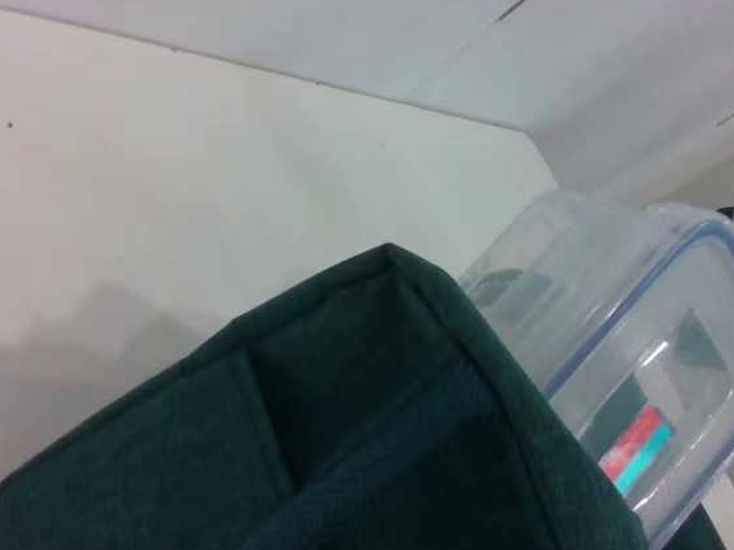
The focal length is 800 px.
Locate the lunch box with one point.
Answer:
(649, 366)

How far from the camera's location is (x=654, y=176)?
132.0 centimetres

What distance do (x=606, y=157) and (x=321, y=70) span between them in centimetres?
63.6

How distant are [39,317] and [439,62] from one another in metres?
0.40

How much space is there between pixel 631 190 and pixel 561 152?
431 mm

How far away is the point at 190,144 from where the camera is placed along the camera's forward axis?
441mm

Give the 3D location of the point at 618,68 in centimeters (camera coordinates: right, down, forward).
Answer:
(25.0, -20.6, 80.2)

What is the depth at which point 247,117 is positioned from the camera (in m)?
0.49

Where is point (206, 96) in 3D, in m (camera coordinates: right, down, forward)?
(-0.094, -0.105, 0.473)

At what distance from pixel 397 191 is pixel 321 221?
0.11m

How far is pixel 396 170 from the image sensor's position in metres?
0.61

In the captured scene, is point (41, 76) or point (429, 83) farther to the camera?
point (429, 83)

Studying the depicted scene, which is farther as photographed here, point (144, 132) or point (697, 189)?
point (697, 189)

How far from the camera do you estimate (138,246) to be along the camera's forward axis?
374 millimetres

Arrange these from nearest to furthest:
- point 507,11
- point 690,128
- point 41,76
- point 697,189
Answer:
point 41,76 < point 507,11 < point 690,128 < point 697,189

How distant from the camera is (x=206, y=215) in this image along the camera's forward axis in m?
0.42

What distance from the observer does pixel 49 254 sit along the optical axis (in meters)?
0.34

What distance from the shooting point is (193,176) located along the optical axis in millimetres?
429
